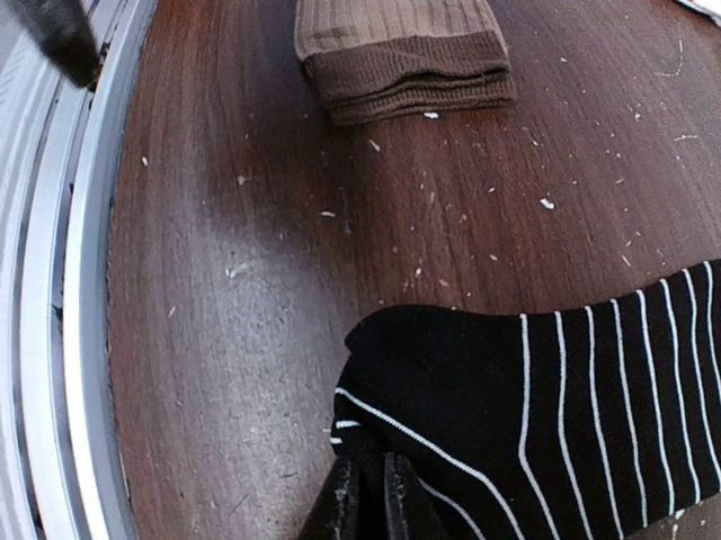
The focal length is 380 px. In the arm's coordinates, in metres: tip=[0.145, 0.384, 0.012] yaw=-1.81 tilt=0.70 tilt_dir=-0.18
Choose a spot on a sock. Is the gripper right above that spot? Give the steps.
Sock: pixel (381, 59)
Where the gripper would land: (371, 472)
Offset right in the picture ≈ 0.006 m
Offset up in the picture ≈ 0.131 m
Picture right, in the arm's axes = (cos(yaw), sin(yaw)) = (cos(-1.81), sin(-1.81)) = (-0.237, -0.972)
Picture up, in the arm's axes = (-sin(yaw), cos(yaw)) = (0.972, -0.237)
Move = offset right · picture right + offset up · picture up = 0.006 · (-0.237, -0.972) + 0.131 · (0.972, -0.237) = (0.126, -0.037) m
Target = tip + move = (0.145, 0.384) + (0.126, -0.037) = (0.271, 0.347) m
Distance to move = √(0.126² + (-0.037)²) = 0.131 m
Lined up (within 0.02 m)? 0.131 ≥ 0.02, so no
